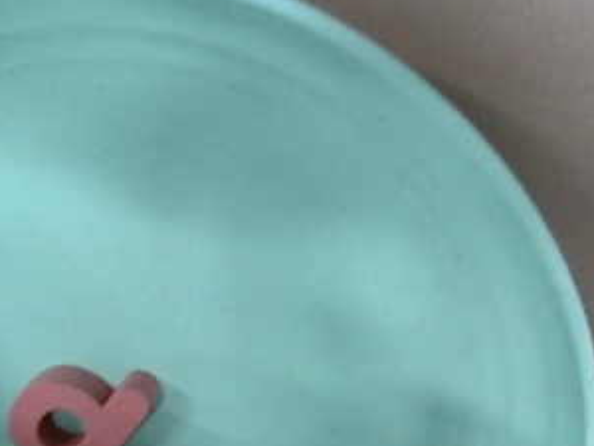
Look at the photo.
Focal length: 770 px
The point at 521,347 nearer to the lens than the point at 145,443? yep
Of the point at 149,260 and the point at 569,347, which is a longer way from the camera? the point at 149,260
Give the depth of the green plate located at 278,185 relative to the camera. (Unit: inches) about 6.2 inches
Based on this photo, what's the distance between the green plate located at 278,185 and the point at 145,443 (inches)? about 2.8 inches
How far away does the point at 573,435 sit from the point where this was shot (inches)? about 5.9 inches
